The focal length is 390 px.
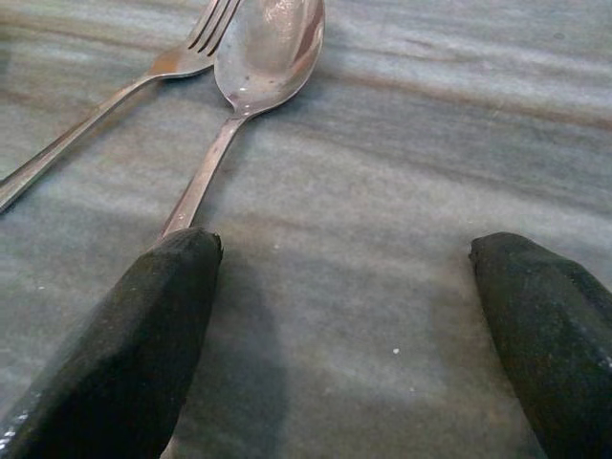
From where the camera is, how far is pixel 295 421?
0.083m

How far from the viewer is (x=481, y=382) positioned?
0.275 ft

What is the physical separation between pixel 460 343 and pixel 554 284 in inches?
1.11

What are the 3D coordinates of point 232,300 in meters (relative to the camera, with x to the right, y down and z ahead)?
(-0.019, 0.020, 0.099)

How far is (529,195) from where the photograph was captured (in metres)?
0.112

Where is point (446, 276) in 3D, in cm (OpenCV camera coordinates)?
(3.7, 1.4, 9.9)

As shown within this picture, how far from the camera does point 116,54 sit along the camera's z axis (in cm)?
16.7

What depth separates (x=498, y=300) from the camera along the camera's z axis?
0.084 metres

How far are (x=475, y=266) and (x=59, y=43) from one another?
0.651ft

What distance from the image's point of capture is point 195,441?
0.081 metres

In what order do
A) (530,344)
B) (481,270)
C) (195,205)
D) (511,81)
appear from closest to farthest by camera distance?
(530,344), (481,270), (195,205), (511,81)

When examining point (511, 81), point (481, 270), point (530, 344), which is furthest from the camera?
point (511, 81)

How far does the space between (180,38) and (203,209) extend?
100 mm

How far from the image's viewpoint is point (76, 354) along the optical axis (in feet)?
0.180

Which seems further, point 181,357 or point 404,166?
point 404,166

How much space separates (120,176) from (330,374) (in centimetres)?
9.3

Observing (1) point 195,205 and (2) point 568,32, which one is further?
(2) point 568,32

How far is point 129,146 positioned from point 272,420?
10.2 cm

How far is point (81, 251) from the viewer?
0.110m

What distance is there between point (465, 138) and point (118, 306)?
11.4 cm

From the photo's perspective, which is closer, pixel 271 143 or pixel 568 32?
pixel 271 143

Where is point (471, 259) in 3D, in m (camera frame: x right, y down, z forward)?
(0.045, 0.010, 0.101)

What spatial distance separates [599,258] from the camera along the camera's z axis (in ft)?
0.325
